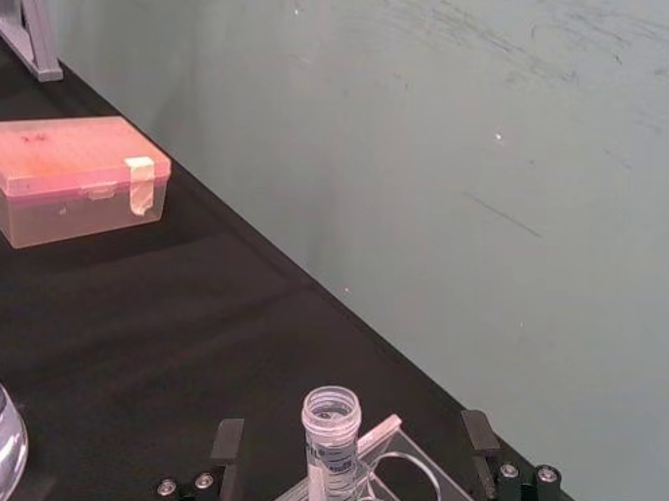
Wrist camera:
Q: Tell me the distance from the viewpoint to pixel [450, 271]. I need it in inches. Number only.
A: 29.6
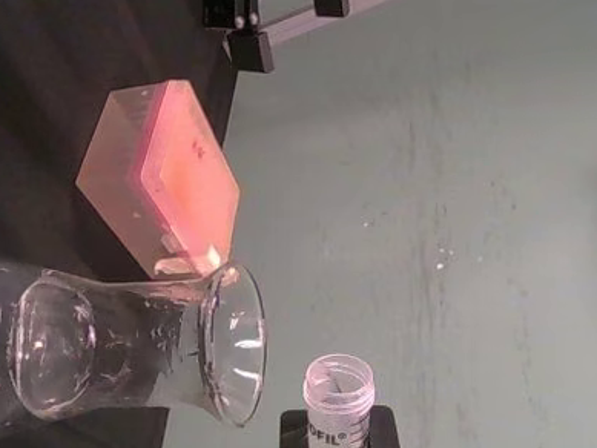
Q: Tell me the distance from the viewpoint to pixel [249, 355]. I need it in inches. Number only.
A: 7.1
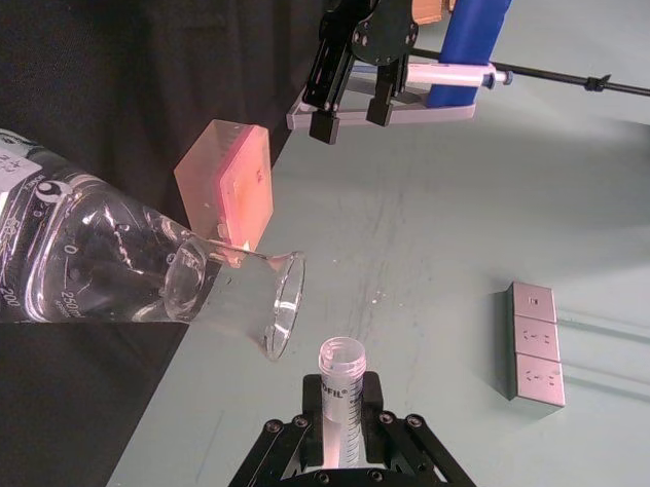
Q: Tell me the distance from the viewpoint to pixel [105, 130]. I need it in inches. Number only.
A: 9.8
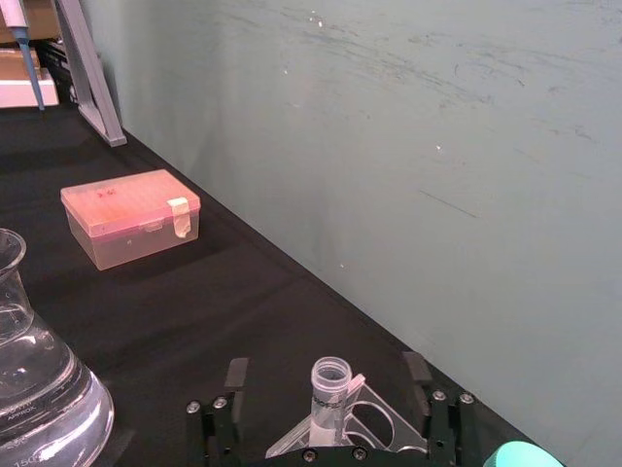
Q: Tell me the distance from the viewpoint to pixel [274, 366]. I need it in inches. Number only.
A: 12.6
